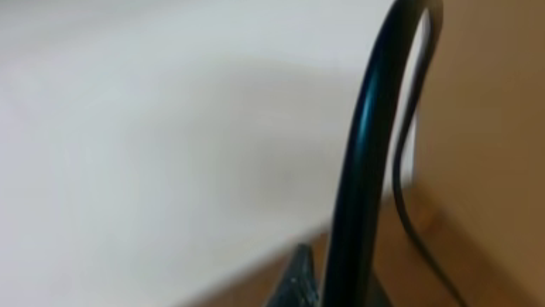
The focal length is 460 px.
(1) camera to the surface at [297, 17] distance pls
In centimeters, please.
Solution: I'd estimate 37.3 centimeters.
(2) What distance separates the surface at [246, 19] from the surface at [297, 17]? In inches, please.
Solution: roughly 1.8 inches
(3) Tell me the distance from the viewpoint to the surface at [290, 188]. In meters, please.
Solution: I'd estimate 0.514 meters.
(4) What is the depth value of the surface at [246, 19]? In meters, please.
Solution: Its depth is about 0.352 meters.
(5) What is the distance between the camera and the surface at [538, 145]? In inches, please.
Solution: It's roughly 14.8 inches from the lens.
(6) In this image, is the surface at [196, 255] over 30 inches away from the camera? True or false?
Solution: False.
